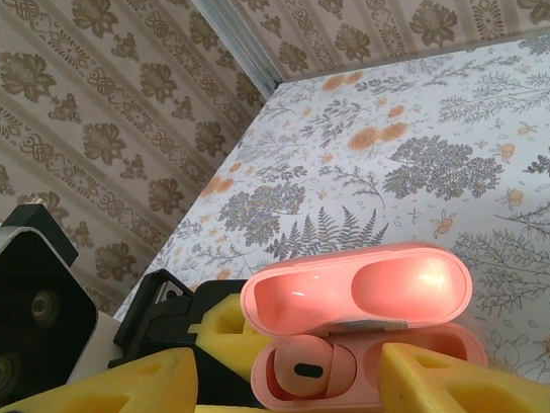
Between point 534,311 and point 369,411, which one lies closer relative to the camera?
point 369,411

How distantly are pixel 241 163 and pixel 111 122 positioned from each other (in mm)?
218

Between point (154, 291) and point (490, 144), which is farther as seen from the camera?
point (490, 144)

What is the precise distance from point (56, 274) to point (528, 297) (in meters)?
0.306

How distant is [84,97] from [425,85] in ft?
1.640

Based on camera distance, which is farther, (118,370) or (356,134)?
(356,134)

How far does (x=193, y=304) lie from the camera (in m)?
0.136

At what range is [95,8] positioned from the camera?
0.613 m

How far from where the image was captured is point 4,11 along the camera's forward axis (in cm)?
54.0

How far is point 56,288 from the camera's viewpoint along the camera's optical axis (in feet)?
0.348

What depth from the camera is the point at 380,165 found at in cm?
46.3

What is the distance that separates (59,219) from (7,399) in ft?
1.902

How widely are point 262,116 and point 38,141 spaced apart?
360mm

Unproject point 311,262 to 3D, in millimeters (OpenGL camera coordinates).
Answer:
(10, -15, -104)

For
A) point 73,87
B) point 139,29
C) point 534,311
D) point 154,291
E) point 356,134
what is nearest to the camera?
point 154,291

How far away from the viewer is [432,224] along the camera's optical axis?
37.0 centimetres

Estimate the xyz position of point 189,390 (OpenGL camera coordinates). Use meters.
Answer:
(-0.019, -0.041, -0.087)

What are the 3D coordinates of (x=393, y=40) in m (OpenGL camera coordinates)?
(0.185, 0.256, -0.609)

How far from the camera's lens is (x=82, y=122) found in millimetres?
616

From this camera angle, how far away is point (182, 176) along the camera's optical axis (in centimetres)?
73.7

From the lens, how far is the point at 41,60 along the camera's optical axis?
573 millimetres

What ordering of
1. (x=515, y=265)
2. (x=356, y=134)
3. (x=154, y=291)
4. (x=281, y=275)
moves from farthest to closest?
(x=356, y=134) > (x=515, y=265) > (x=154, y=291) > (x=281, y=275)

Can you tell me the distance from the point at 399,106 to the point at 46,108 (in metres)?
0.502
